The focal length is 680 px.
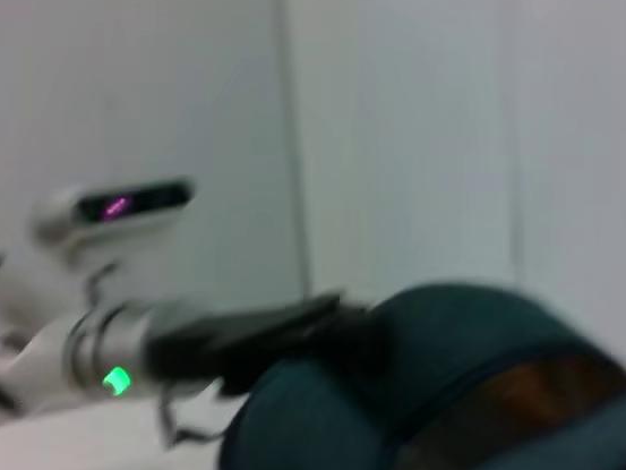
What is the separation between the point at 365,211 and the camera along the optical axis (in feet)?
4.146

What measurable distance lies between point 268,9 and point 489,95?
2.606 feet

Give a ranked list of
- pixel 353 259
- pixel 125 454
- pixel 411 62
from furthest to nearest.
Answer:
pixel 353 259 → pixel 411 62 → pixel 125 454

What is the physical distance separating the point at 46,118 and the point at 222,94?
35.7cm

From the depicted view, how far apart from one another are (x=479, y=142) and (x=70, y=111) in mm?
917

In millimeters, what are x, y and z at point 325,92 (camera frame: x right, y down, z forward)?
(25, -279, 1349)

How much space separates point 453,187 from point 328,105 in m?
0.492

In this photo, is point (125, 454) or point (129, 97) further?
point (129, 97)

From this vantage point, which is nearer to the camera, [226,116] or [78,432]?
[78,432]

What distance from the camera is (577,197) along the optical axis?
700 mm

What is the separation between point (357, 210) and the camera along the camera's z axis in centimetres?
130.4

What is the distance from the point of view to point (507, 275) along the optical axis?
33.01 inches

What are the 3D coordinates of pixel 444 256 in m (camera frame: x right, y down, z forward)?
(0.189, 0.031, 0.982)

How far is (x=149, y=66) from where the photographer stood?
1.449 meters

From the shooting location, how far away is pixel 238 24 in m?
1.470

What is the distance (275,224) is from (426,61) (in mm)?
707

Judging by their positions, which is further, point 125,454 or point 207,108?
point 207,108

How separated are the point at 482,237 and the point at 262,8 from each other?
2.738ft

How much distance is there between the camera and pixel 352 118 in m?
1.241

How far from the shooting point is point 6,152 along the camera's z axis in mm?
1398

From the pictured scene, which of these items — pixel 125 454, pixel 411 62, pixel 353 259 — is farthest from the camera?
pixel 353 259

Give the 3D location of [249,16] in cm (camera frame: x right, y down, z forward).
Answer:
(-13.4, -46.3, 147.2)

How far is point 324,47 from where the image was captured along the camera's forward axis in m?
1.319
